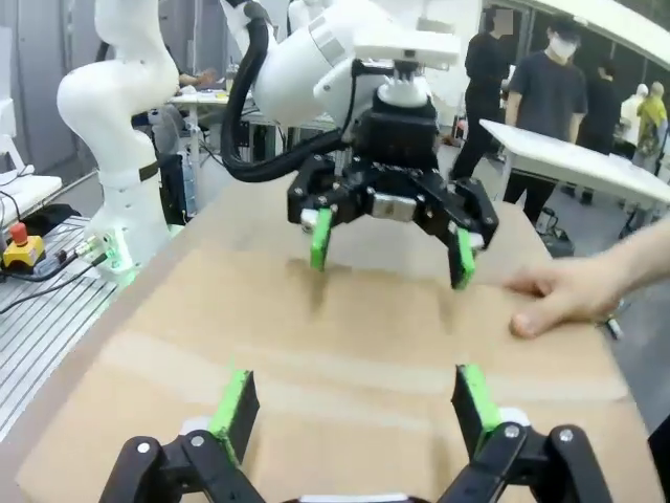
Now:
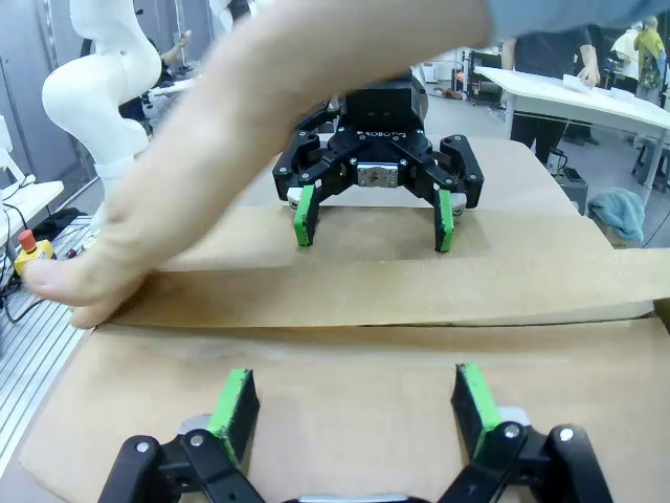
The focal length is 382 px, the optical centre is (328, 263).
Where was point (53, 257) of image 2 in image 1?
[43, 254]
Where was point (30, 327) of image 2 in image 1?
[13, 322]
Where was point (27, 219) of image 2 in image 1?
[22, 211]
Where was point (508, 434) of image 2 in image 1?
on the gripper
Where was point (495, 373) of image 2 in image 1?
hidden
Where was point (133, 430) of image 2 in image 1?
hidden
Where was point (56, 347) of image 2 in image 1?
[37, 347]
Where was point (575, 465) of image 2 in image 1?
on the gripper
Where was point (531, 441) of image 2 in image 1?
on the gripper
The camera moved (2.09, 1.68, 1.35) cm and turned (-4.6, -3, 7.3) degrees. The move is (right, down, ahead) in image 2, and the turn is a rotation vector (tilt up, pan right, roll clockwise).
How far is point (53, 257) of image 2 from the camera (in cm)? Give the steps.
Match in image 1: (43, 254)
Lens distortion: too large to triangulate
Depth ~ 74.4 cm
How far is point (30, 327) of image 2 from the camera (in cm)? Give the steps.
Match in image 1: (13, 322)
Lens distortion: too large to triangulate
Depth ~ 57.9 cm
